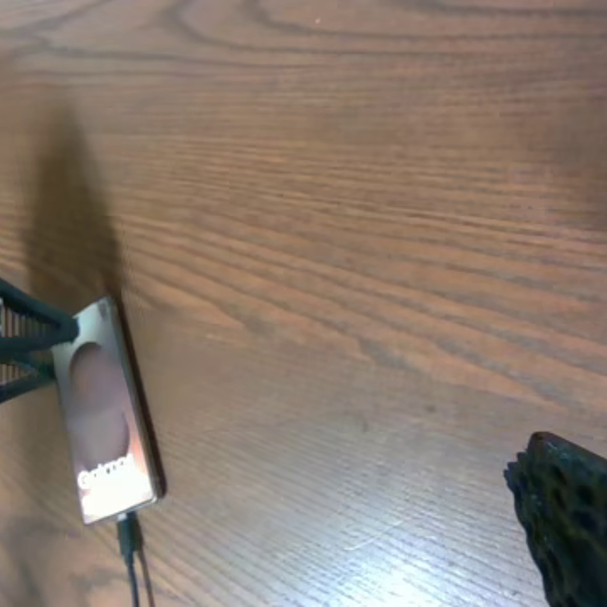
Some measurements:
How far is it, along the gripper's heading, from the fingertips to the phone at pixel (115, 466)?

Approx. 0.238 m.

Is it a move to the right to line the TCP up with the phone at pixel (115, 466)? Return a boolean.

False

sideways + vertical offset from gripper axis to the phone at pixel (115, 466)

0.080 m to the left, 0.202 m down.

